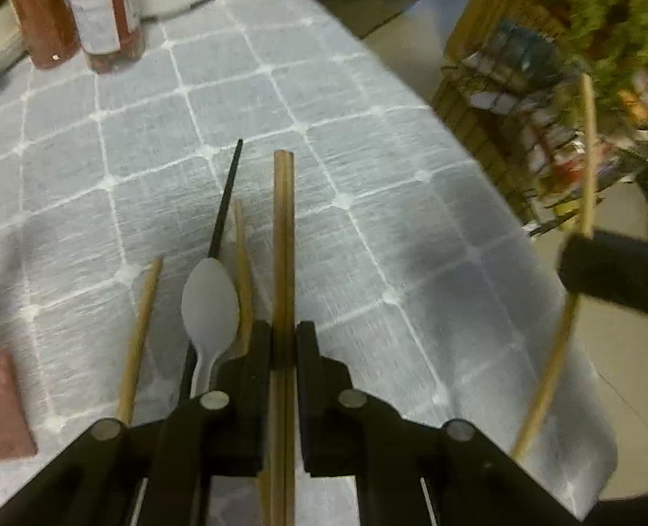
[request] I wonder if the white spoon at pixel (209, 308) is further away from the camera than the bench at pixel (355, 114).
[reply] no
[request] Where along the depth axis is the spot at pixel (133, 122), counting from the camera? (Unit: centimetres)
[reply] about 21.9 cm
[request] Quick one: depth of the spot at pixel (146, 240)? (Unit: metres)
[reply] about 0.191 m
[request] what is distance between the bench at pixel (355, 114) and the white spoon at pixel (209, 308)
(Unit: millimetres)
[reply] about 187 mm
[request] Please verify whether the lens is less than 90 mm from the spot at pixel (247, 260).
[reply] no
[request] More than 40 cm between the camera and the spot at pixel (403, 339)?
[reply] no
